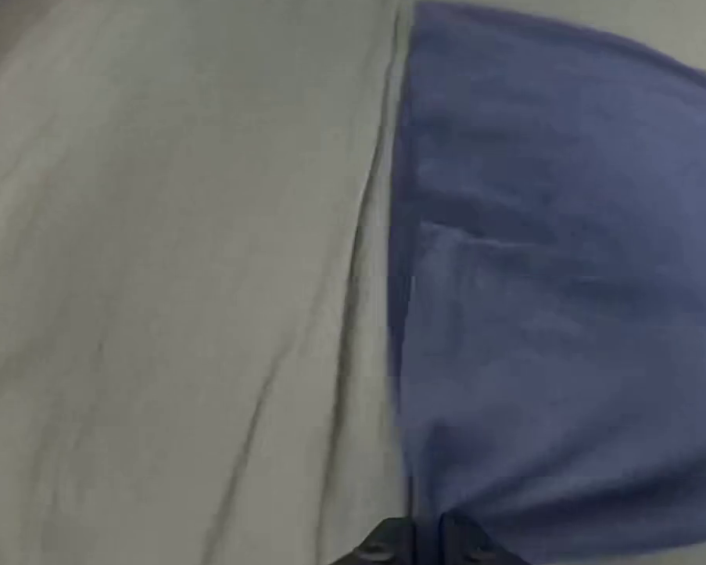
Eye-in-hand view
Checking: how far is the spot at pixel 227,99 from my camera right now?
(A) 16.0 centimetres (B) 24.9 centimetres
(B)
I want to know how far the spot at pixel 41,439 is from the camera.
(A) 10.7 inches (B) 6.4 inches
(B)
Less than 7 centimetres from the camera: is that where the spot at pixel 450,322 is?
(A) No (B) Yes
(A)
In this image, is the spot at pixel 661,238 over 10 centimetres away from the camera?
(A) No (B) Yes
(B)
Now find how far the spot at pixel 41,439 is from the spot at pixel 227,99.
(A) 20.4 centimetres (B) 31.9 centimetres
(A)
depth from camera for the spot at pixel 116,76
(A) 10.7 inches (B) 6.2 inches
(A)
